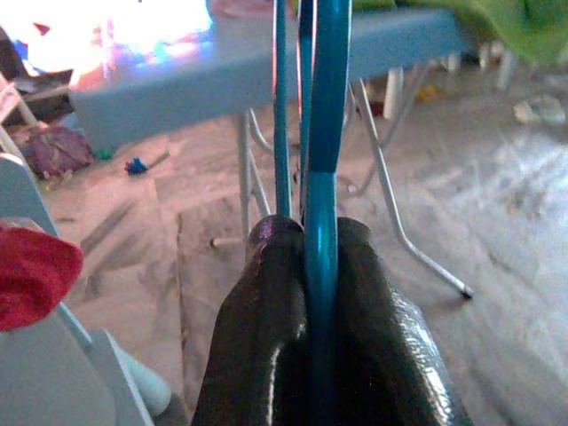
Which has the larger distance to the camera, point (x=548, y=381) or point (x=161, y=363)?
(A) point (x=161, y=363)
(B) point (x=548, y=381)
(A)
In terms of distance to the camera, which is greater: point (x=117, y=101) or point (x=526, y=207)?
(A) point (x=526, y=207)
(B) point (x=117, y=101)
(A)
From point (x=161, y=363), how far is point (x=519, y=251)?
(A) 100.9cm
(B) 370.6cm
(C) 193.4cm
(A)
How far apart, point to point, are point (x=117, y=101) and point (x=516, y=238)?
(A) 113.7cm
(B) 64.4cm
(A)
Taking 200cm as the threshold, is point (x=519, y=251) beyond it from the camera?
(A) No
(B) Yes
(A)
